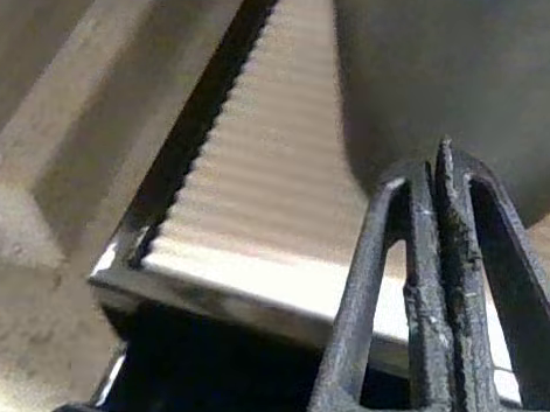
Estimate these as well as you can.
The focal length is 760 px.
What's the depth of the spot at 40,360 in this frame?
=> about 10.0 inches
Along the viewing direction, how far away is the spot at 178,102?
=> about 11.6 inches
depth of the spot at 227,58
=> about 8.6 inches
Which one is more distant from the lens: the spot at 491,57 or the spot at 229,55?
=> the spot at 229,55
